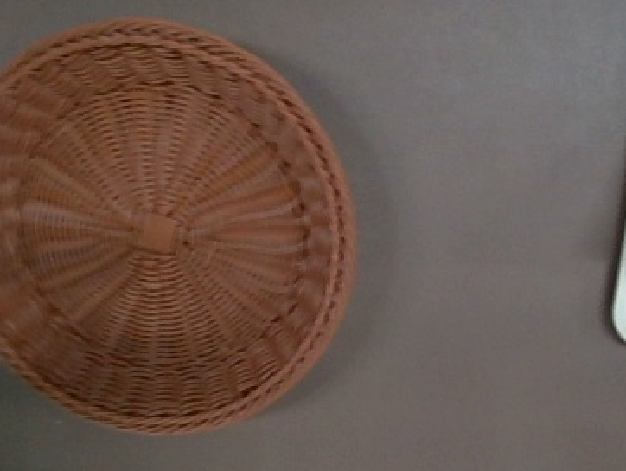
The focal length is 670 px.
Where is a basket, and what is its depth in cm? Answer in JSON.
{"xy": [149, 217], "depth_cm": 51.1}
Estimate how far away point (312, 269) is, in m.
0.503
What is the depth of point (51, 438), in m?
0.575
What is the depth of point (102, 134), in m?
0.493
